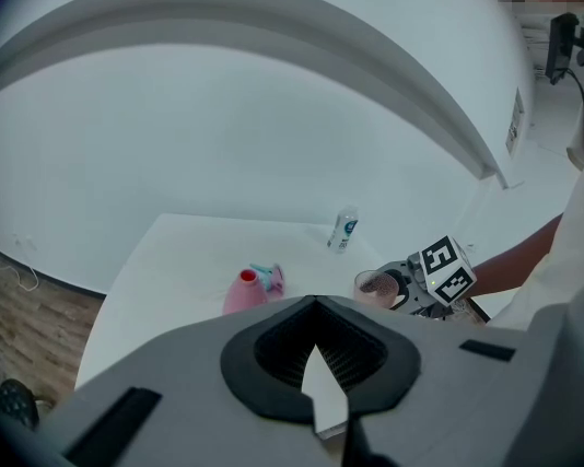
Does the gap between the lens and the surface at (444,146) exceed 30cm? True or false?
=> True.
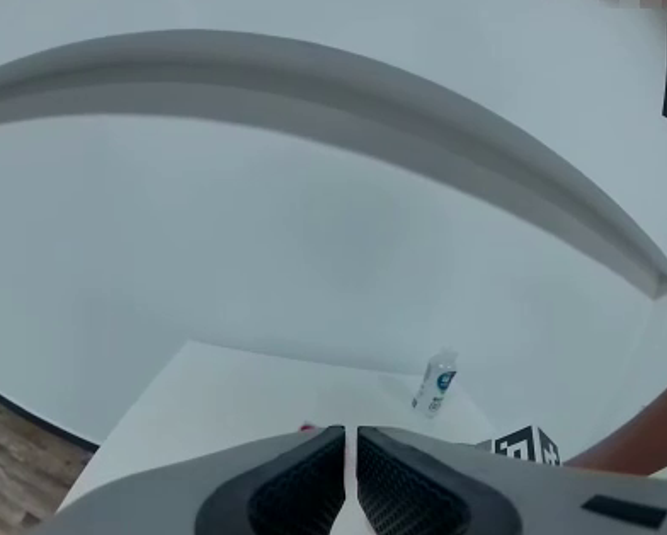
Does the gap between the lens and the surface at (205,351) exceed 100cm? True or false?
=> False.
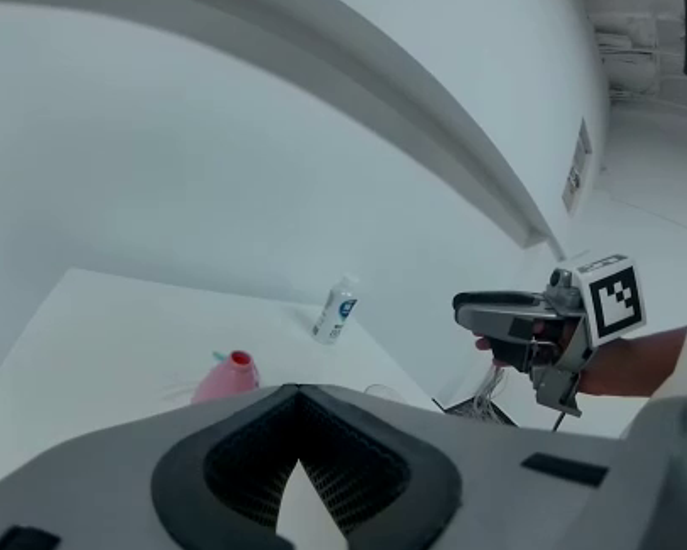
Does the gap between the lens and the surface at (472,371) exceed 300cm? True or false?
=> False.
